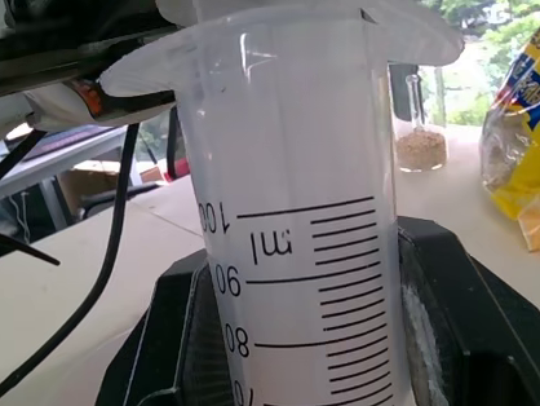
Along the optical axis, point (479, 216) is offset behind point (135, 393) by 387 millimeters.
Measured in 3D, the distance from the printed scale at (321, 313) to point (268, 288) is 9 millimeters.
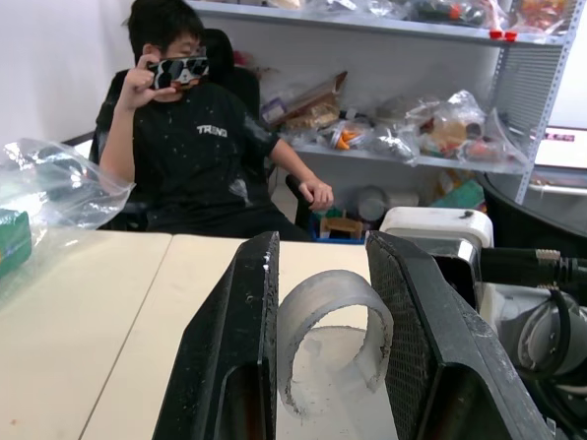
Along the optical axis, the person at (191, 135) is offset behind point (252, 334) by 924 millimeters.
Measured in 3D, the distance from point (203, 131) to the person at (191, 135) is 32 millimeters.
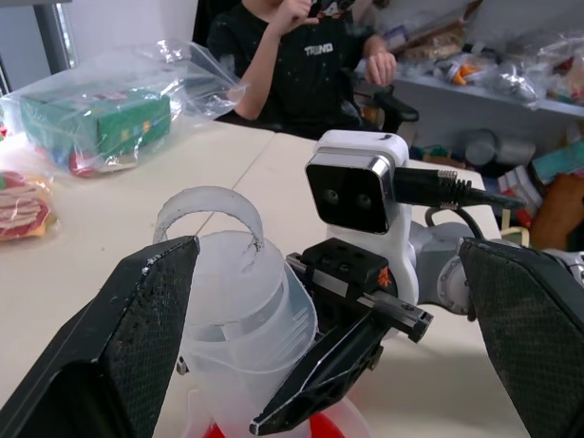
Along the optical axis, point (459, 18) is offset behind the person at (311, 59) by 333 millimeters.
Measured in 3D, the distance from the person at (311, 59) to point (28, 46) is 676 millimeters.
